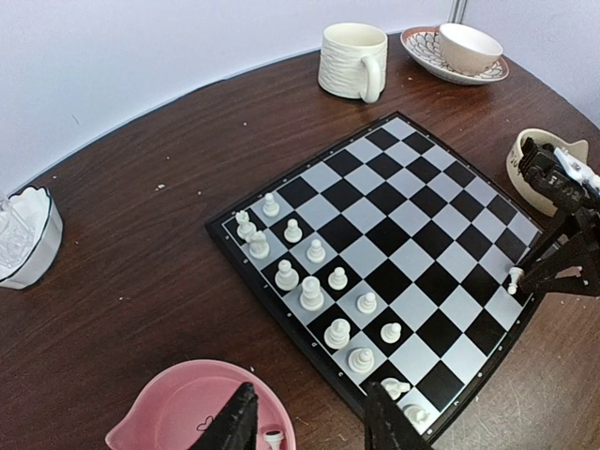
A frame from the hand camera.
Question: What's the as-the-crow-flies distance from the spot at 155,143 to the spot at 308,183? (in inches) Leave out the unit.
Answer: 9.3

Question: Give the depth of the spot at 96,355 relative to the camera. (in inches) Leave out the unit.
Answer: 9.6

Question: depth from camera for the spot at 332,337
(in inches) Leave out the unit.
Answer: 9.0

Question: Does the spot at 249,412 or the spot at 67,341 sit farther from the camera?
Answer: spot at 67,341

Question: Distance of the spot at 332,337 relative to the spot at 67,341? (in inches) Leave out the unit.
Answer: 10.6

